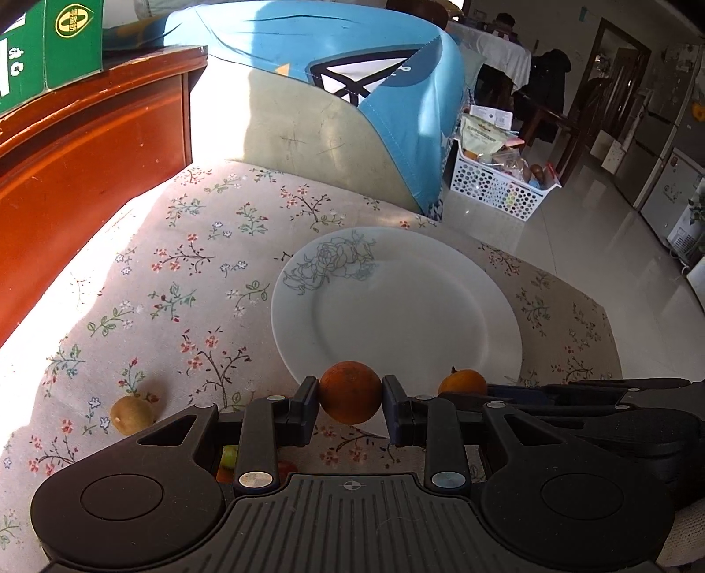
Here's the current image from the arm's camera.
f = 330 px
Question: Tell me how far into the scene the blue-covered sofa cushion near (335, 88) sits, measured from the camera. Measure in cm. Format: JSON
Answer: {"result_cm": 28.2}

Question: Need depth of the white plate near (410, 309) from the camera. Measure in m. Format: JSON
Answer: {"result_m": 0.268}

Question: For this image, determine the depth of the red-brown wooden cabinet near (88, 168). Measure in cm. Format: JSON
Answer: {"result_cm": 22.0}

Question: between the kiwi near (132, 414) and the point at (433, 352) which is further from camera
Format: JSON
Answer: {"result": "point at (433, 352)"}

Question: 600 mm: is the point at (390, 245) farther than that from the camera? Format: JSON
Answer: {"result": false}

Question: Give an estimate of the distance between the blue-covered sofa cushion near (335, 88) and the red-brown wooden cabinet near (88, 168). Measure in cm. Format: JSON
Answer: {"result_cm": 26.0}

